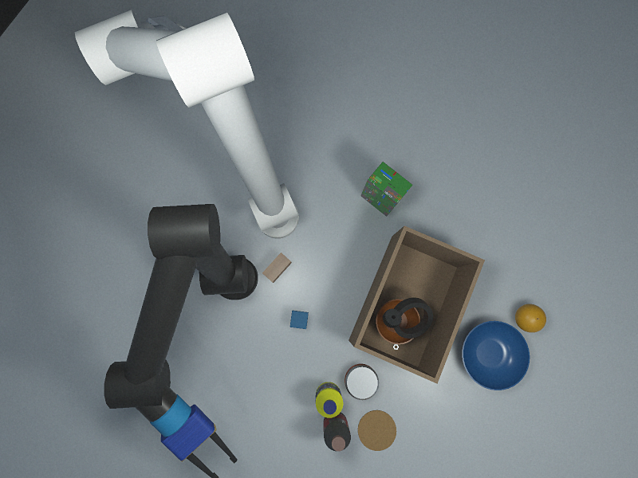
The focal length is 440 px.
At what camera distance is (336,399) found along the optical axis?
1.030 meters

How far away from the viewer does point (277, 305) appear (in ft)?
3.842

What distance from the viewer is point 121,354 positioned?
1.151 m

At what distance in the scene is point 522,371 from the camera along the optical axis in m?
1.116

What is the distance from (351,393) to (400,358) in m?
0.158

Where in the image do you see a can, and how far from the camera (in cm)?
(361,382), 111.2 cm

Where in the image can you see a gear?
(391, 318)

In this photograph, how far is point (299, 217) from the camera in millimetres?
1204

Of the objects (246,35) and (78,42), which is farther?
(246,35)

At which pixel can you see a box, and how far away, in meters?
(385, 189), 1.047 meters

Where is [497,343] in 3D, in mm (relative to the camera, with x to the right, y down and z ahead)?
(464, 273, 1157)

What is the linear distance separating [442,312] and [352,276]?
0.249 metres

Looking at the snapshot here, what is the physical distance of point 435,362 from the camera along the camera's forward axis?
3.381 ft

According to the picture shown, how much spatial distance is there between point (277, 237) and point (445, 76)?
66.3 cm

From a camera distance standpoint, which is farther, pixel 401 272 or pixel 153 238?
pixel 401 272

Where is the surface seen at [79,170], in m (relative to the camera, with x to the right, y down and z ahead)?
(-0.657, -0.187, 1.218)

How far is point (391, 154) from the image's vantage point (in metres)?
1.230

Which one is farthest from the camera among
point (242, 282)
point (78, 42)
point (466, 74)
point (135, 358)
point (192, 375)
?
point (466, 74)

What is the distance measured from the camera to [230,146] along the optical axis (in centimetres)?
71.7

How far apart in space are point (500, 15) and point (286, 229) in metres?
0.882
